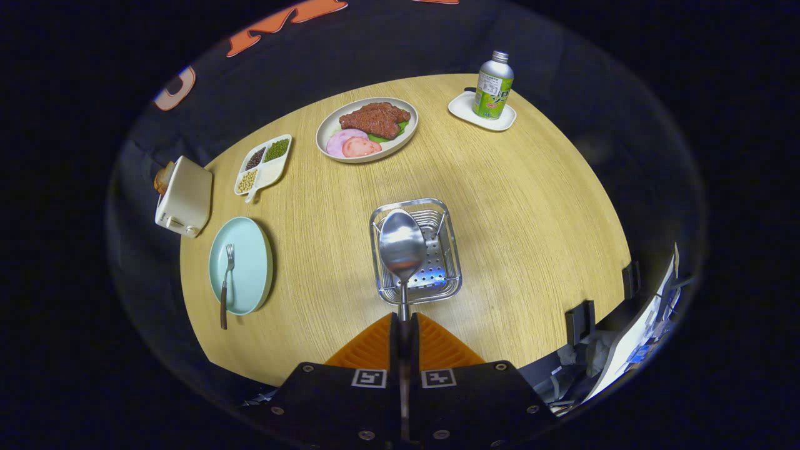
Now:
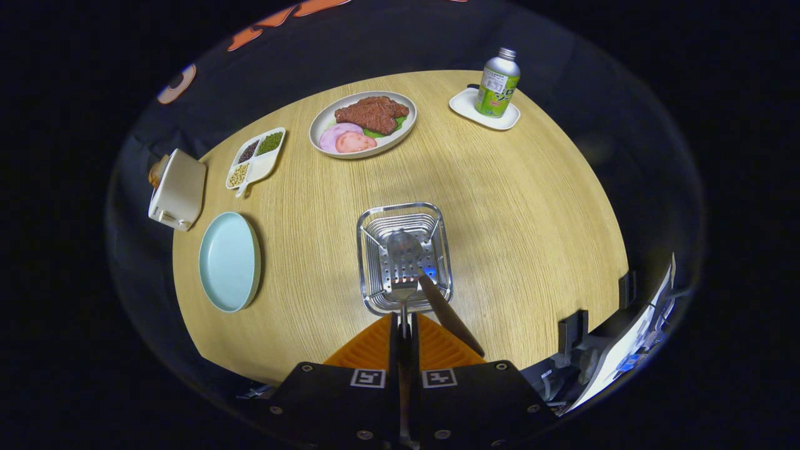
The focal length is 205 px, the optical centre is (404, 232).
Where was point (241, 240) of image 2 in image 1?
[252, 244]
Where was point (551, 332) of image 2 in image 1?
[559, 323]
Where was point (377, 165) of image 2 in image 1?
[383, 169]
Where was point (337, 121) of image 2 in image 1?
[342, 127]
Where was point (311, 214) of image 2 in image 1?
[322, 217]
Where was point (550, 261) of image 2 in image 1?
[553, 254]
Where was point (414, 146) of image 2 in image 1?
[417, 149]
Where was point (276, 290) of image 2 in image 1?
[288, 291]
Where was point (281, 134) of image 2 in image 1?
[287, 140]
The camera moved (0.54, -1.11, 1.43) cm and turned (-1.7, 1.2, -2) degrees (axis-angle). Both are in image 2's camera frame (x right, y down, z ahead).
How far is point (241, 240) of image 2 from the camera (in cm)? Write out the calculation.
In image 1: (252, 244)
Lens distortion: too large to triangulate
Depth by eye ≈ 29.2 cm
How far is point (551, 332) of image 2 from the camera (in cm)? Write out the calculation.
In image 1: (559, 323)
Lens distortion: too large to triangulate
Depth by eye ≈ 22.3 cm
